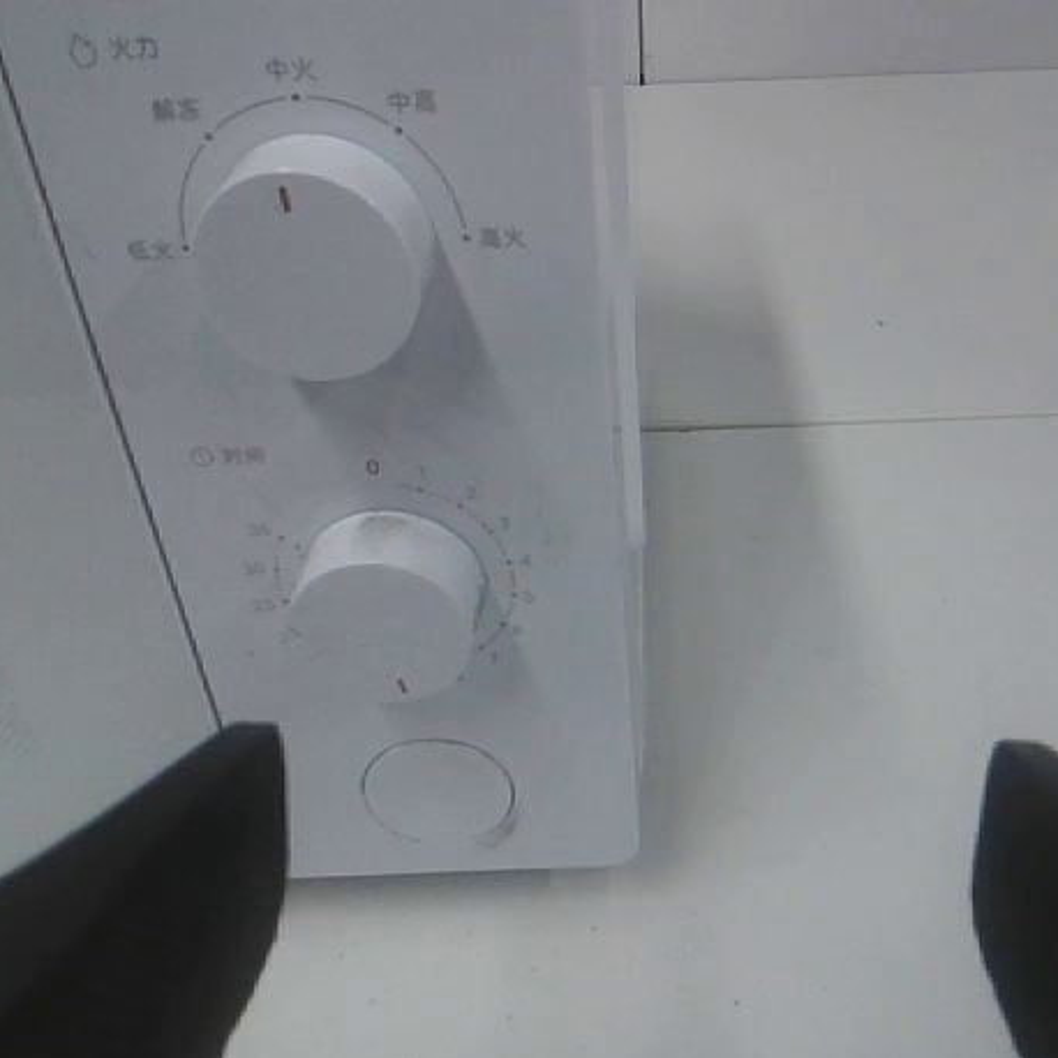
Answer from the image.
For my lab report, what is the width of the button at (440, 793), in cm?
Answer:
3.6 centimeters.
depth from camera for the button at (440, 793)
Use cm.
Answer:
27.3 centimeters.
